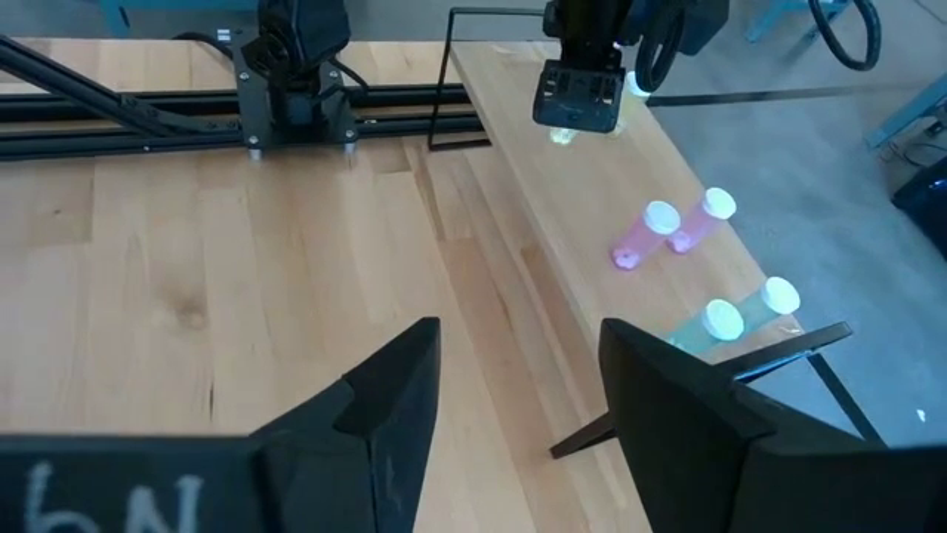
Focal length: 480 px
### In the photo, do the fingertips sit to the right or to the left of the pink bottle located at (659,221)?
left

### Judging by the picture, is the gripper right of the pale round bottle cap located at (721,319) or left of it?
left

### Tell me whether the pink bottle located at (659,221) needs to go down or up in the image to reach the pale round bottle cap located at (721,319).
down

